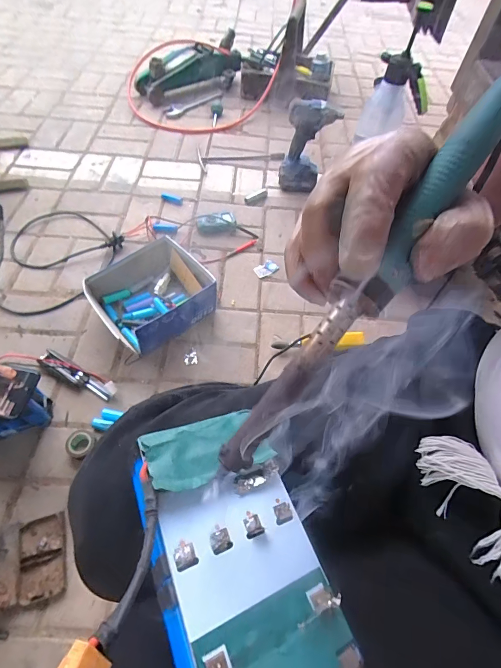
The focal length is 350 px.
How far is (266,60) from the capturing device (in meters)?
1.29

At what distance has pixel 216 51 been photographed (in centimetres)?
129.8

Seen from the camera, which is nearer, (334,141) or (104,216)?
(104,216)

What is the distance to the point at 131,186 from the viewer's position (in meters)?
1.05

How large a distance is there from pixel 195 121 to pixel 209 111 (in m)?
0.07

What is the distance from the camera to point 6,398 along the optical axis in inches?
21.11

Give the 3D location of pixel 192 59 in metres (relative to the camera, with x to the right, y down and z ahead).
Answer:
(-0.215, -1.017, 1.298)

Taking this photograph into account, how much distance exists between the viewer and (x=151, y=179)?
3.567 feet

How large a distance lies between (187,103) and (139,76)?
0.20 metres

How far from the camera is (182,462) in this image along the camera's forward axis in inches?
7.25

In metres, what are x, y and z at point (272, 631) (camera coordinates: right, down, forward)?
(0.009, 0.128, 0.151)

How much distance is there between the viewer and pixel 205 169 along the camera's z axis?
110.9 cm

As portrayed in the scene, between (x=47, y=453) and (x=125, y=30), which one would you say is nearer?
(x=47, y=453)

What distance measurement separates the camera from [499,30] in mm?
882

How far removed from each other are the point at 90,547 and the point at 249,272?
76.5 cm

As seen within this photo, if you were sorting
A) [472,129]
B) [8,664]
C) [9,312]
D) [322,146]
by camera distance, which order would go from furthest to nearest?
[322,146], [9,312], [8,664], [472,129]

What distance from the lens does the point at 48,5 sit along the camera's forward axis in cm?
172.6

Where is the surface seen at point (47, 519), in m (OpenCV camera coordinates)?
(-0.332, 0.304, 0.574)

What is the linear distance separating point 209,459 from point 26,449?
0.60 metres

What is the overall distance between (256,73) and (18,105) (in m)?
0.87

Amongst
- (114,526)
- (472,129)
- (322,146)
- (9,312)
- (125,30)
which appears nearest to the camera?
(472,129)

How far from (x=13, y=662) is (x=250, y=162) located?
126.3 cm

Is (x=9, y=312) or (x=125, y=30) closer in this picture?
(x=9, y=312)
